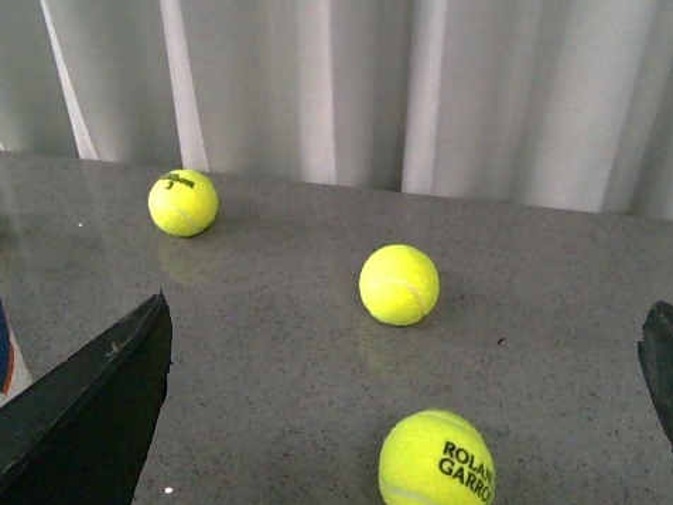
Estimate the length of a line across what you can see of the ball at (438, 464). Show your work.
Actual size ≈ 6.6 cm
Edges: (379, 464), (492, 464)
Size in the image = 492 − 379 = 113 px
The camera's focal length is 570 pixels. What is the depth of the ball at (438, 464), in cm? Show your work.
Depth = focal length × actual size / size in the image = 570 × 6.6 / 113 = 33.3 cm
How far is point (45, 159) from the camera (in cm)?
72.9
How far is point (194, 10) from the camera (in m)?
0.595
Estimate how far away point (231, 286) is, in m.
0.526
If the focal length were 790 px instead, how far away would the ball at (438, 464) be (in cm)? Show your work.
Depth = focal length × actual size / size in the image = 790 × 6.6 / 113 = 46.1 cm
